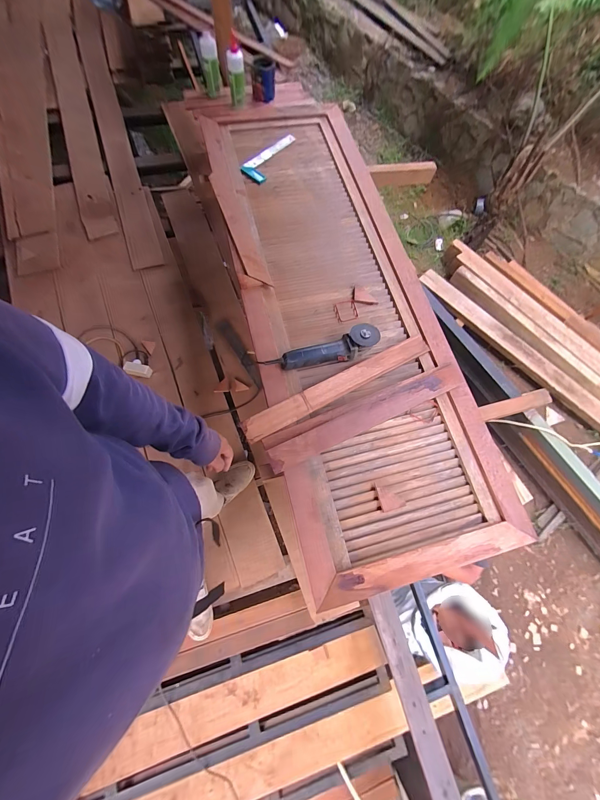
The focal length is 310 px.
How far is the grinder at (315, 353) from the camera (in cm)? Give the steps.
Edge pixels: (264, 365), (371, 324)
Physical size ≈ 34.1 cm
Size in the image = √((371 − 264)² + (365 − 324)²) = 115 px
Distance = focal length × physical size ÷ size in the image = 310 × 34.1 ÷ 115 = 91.9 cm
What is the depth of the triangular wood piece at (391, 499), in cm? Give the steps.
Edge pixels: (377, 482), (385, 513)
Physical size ≈ 8.7 cm
Size in the image = √((385 − 377)² + (513 − 482)²) = 32 px
Distance = focal length × physical size ÷ size in the image = 310 × 8.7 ÷ 32 = 84.3 cm
